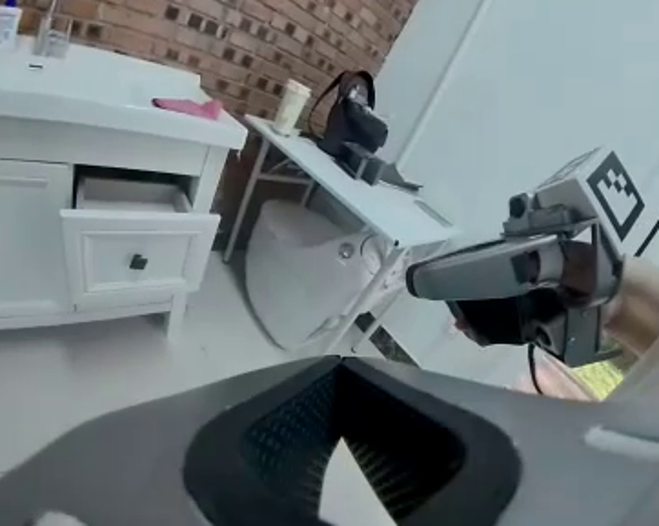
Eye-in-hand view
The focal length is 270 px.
| the drawer at column 135, row 248 depth estimate | 67.4 cm. |
| the spot at column 405, row 343 depth estimate | 147.2 cm. |
| the spot at column 456, row 166 depth estimate | 130.0 cm. |
| the spot at column 523, row 155 depth estimate | 109.9 cm. |
| the spot at column 532, row 202 depth estimate | 19.7 cm. |
| the spot at column 195, row 73 depth estimate | 96.4 cm. |
| direct distance the spot at column 405, row 343–the drawer at column 135, row 248 | 132.2 cm. |
